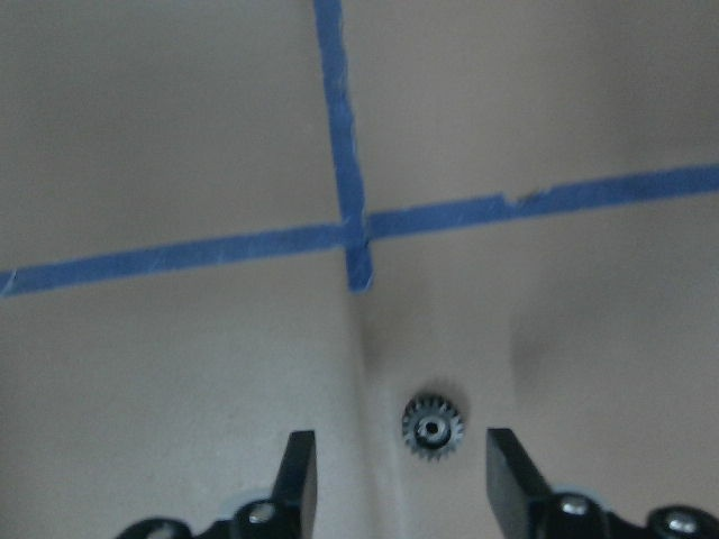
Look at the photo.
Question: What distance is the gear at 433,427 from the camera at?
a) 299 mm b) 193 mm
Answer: b

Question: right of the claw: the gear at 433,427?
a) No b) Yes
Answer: b

